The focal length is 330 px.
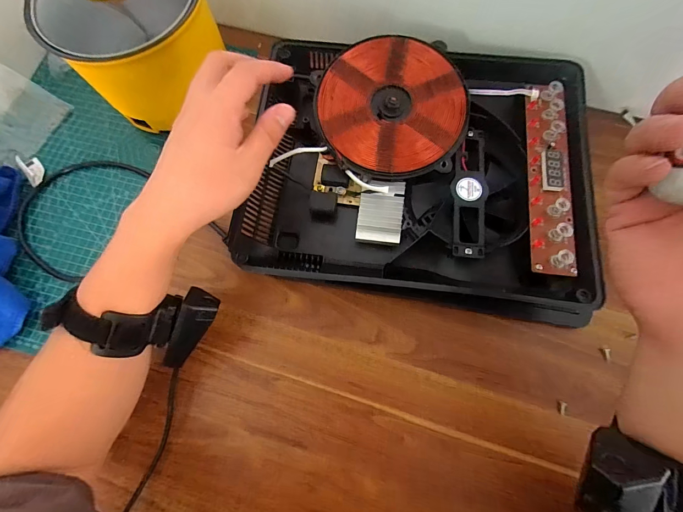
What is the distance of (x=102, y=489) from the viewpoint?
312mm

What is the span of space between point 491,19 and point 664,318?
386 millimetres

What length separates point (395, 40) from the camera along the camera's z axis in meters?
0.355

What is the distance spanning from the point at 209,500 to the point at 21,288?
30.9 cm

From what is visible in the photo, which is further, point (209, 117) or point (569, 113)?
point (569, 113)

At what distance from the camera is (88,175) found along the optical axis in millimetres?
418

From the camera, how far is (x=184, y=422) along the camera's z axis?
0.329m

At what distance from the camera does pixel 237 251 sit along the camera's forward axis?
0.315 meters

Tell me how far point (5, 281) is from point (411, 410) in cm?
45.1

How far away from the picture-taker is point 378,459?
0.317 m

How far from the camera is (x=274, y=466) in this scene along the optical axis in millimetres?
319

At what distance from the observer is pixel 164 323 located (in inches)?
10.91

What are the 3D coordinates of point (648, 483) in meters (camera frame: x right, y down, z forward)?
(0.156, 0.116, 0.168)

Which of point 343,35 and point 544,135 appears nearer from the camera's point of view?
point 544,135

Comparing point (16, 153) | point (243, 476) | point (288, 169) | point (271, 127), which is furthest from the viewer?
point (16, 153)

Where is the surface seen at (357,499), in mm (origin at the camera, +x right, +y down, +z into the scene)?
(15, 228, 309)

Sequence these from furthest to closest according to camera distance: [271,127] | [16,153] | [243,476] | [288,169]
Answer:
[16,153]
[288,169]
[243,476]
[271,127]

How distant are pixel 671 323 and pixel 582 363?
18.4 centimetres

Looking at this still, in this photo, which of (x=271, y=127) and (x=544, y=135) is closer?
(x=271, y=127)

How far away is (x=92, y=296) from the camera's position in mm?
238

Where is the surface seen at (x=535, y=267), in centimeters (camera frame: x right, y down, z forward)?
(17.7, 1.0, 30.1)

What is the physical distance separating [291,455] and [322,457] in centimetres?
3.1

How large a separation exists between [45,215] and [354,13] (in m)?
0.459
